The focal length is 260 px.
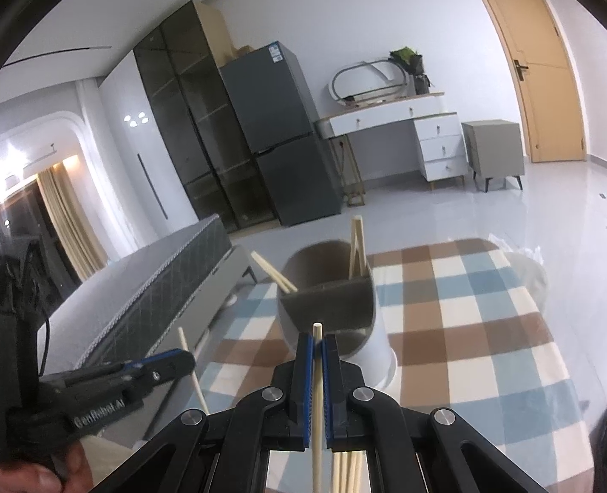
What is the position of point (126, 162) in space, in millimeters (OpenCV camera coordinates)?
(-1889, -947, 2246)

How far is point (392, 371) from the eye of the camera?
0.927 ft

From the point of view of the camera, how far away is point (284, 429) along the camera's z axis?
62 mm

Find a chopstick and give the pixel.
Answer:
[317, 404]

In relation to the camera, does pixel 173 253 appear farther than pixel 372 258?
Yes

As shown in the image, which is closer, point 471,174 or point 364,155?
point 471,174

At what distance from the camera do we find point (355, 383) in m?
0.080

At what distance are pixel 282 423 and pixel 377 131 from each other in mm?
2361

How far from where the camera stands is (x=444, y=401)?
0.233m

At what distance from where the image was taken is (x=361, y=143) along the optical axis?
2.162 meters

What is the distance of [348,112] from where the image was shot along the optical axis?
1624mm

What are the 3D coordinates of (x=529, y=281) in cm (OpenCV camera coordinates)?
(59.1, 7.5, 49.4)

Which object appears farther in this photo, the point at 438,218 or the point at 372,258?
the point at 438,218

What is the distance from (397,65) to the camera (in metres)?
1.676

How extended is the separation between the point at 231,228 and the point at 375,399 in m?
2.393

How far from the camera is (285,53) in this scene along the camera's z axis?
1.514m

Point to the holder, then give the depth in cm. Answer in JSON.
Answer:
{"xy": [369, 352], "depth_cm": 23.9}

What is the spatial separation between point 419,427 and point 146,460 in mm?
77

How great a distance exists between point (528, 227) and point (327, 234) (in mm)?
1229
